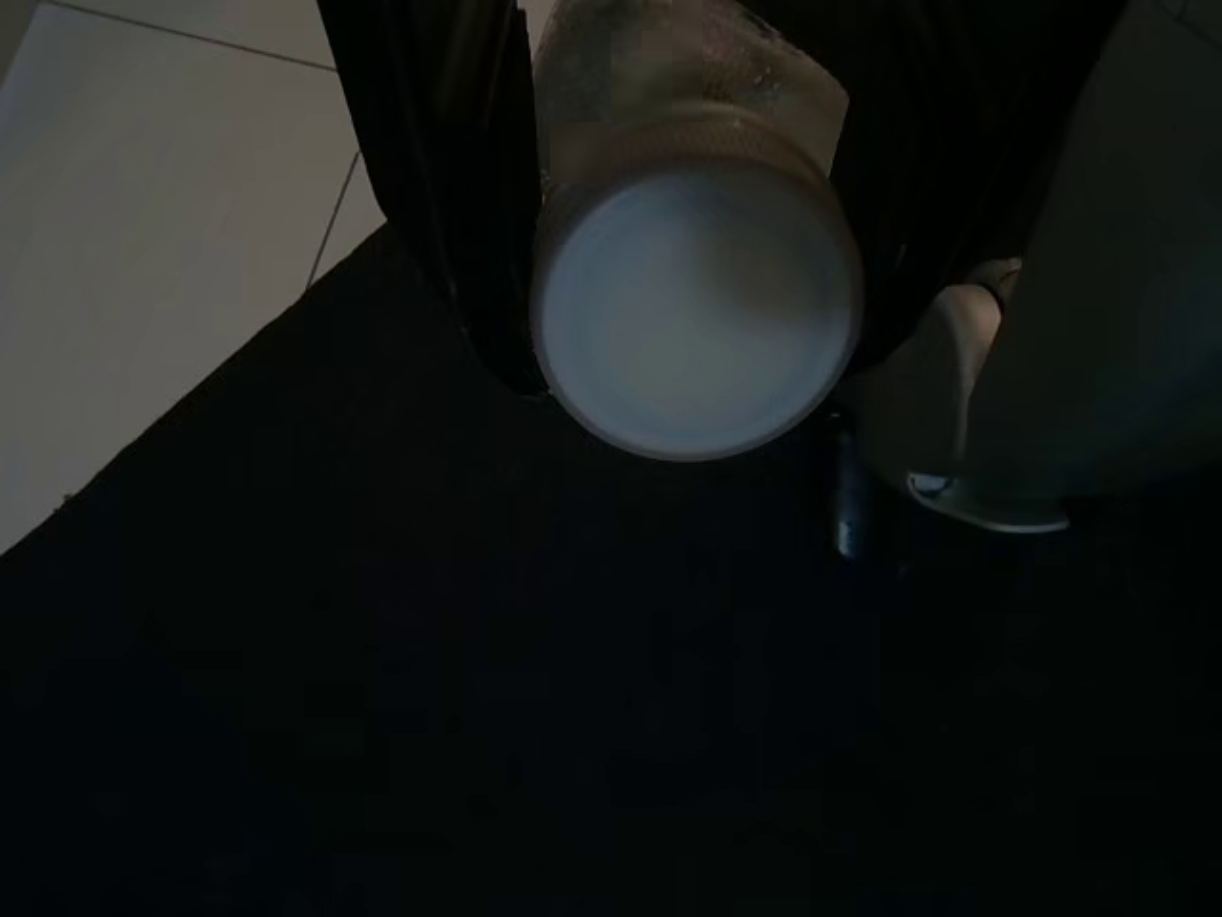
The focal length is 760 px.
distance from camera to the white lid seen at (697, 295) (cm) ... 7.8
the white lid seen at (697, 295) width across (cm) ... 3.4
